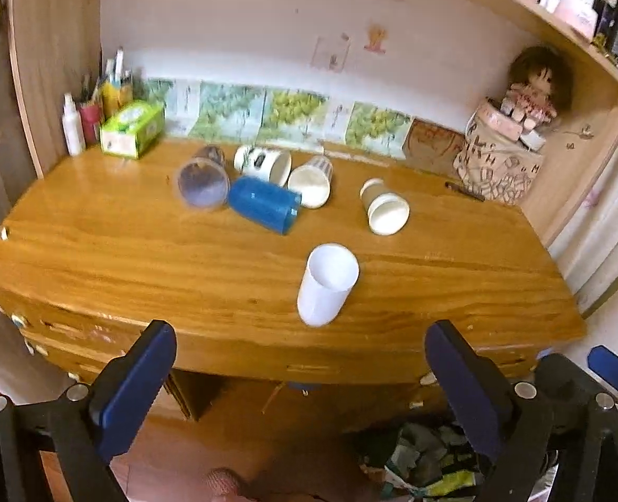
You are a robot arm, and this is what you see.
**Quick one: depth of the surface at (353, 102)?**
27.4 inches

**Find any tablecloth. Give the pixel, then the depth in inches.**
not in this picture

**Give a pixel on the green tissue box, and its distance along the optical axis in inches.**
(132, 130), 20.3 inches

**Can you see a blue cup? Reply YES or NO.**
YES

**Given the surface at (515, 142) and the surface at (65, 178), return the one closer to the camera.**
the surface at (65, 178)

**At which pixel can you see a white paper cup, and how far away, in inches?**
(383, 207), 20.4 inches

